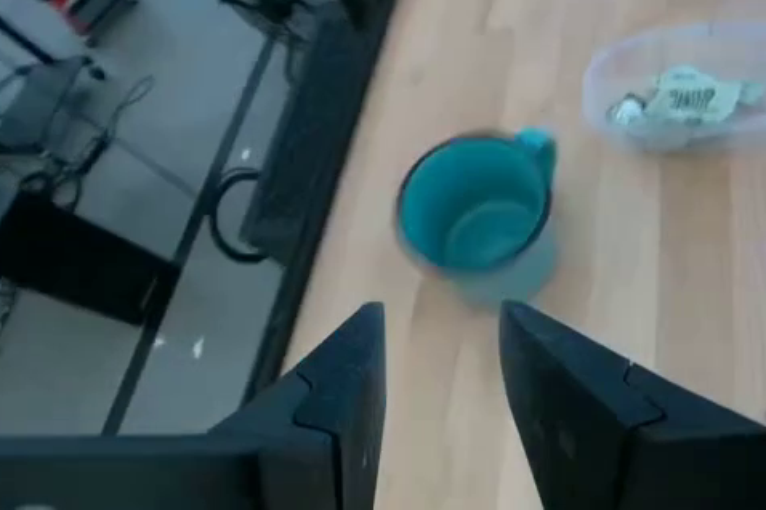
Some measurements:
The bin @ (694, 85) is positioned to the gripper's right.
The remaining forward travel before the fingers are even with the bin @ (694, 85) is 12.8 inches.
